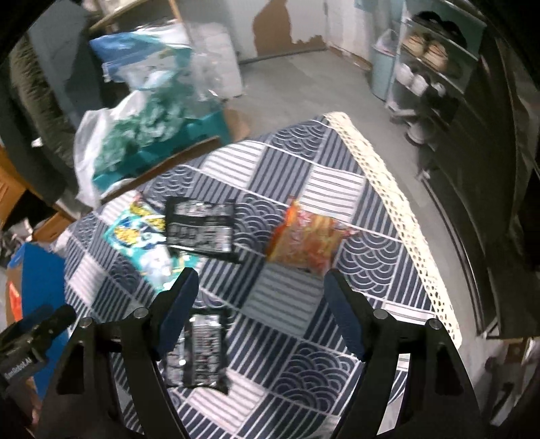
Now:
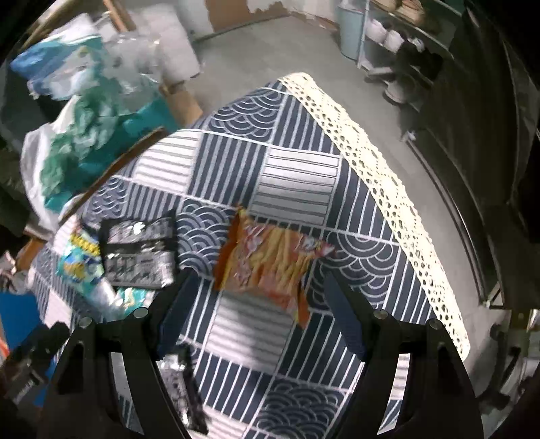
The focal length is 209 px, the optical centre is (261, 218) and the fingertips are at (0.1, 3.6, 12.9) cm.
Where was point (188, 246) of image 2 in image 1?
[243, 228]
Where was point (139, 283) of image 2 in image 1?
[200, 248]
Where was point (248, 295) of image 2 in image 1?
[288, 269]
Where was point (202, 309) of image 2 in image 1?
[247, 278]
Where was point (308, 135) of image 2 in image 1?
[343, 160]
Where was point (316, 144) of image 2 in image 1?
[348, 166]
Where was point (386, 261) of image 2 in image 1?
[392, 253]
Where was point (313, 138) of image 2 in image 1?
[346, 162]
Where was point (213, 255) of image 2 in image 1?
[263, 236]
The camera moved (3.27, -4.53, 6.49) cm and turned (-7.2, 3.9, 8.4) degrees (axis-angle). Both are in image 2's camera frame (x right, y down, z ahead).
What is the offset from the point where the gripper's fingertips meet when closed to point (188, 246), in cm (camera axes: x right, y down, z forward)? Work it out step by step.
Match in image 1: (243, 228)
Lens distortion: small
Without the rotation = (243, 228) rotated by (7.2, -3.9, -8.4) degrees = (228, 205)
Parallax in y = 205 - 246 = -41 px
Pixels from centre = 205 - 218 = -13 px
Depth = (focal length × move down - pixels from centre × move ahead) / parallax = (209 × (-4.53) - (-13) × 6.49) / (-41) = (-946.77 - (-84.37)) / (-41) = -862.4 / (-41) = 21.0 cm
Right of the camera ≈ -7.7 cm
Down from the camera ≈ 3.0 cm
From the fingertips = (right, down, depth) - fingertips = (-7.7, 3.0, 21.0) - (0.1, 3.6, 12.9) = (-7.8, -0.6, 8.1) cm
If I closed now, would that point be between the fingertips? no
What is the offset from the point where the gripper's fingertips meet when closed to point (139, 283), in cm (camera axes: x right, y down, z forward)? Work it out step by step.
Match in image 1: (200, 248)
Lens distortion: too large to triangulate
Depth by eye ≈ 17.0 cm
Right of the camera ≈ -11.7 cm
Down from the camera ≈ 6.3 cm
From the fingertips = (right, down, depth) - fingertips = (-11.7, 6.3, 17.0) - (0.1, 3.6, 12.9) = (-11.8, 2.7, 4.1) cm
If I closed now, would that point be between the fingertips? no
